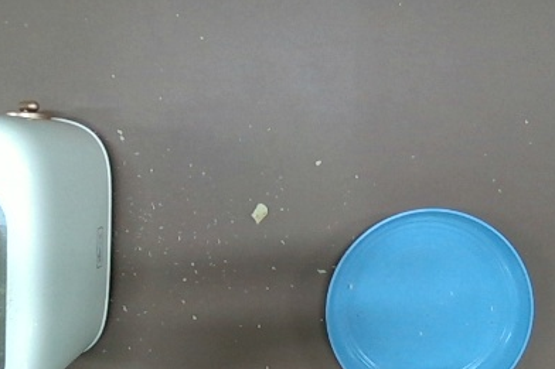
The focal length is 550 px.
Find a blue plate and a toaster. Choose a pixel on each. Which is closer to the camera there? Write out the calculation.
Blue plate: pixel (429, 294), depth ≈ 53.6 cm
Toaster: pixel (27, 164), depth ≈ 38.1 cm
Compare the depths: 38.1 < 53.6
Closer to the camera: toaster
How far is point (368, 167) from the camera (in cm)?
53.4
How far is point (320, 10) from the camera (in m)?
0.524
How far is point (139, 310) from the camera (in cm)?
54.6
